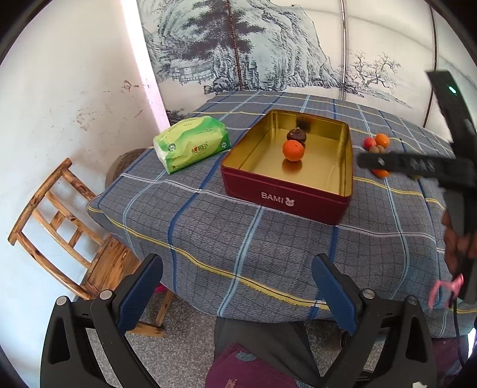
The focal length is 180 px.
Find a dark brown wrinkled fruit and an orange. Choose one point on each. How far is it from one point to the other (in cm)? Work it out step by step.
Dark brown wrinkled fruit: at (297, 134), depth ≈ 33.5 cm
Orange: at (294, 151), depth ≈ 28.9 cm
Gap across the image ≈ 5.7 cm
Depth gap = 33.5 - 28.9 = 4.6 cm
Total distance = √(gap across the image² + depth gap²) = √(5.7² + 4.6²) = 7.3 cm
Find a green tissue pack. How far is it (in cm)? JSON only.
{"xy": [193, 139], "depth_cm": 31.1}
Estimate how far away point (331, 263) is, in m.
0.089
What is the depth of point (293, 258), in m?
0.193
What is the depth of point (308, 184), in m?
0.270
